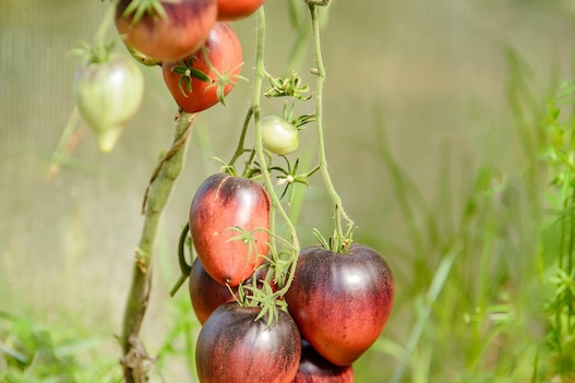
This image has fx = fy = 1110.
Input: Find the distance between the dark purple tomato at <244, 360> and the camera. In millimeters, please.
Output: About 662 millimeters.
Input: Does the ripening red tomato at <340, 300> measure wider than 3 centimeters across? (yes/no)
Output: Yes.
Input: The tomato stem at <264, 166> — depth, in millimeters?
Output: About 662 millimeters.
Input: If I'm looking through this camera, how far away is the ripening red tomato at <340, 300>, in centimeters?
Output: About 68.2 centimeters.
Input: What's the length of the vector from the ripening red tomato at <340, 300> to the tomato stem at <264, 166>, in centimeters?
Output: About 9.6 centimeters.
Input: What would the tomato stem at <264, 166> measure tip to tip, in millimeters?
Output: About 181 millimeters.
